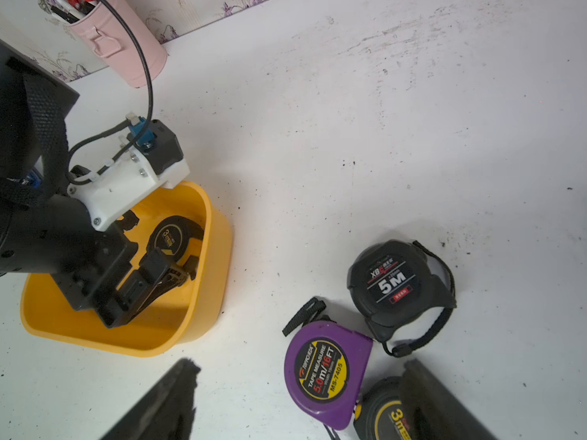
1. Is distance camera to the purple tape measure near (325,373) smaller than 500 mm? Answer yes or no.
yes
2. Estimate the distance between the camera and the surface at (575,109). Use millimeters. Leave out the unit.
256
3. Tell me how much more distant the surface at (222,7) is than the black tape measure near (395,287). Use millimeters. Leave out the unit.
277
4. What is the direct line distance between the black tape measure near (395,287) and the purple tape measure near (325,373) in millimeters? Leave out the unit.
87
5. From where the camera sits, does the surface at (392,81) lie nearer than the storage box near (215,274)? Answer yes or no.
no
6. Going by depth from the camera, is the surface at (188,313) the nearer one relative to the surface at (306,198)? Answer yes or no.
yes
